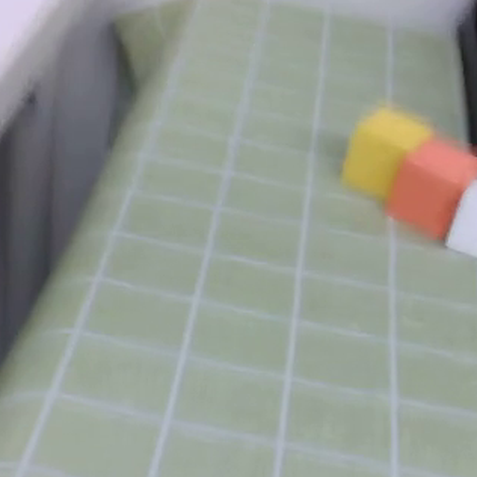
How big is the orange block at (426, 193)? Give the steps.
Physical span ≈ 5.2 cm
Edges: (409, 224), (455, 143)
Apparent span = √((455 − 409)² + (224 − 143)²) = 93 px
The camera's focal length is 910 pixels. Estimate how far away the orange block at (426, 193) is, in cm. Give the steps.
Depth = focal length × physical span / apparent span = 910 × 5.2 / 93 = 50.9 cm
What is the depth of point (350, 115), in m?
0.602
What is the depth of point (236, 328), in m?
0.423
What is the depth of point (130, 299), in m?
0.426
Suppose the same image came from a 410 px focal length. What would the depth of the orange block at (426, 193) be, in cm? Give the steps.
Depth = focal length × physical span / apparent span = 410 × 5.2 / 93 = 22.9 cm
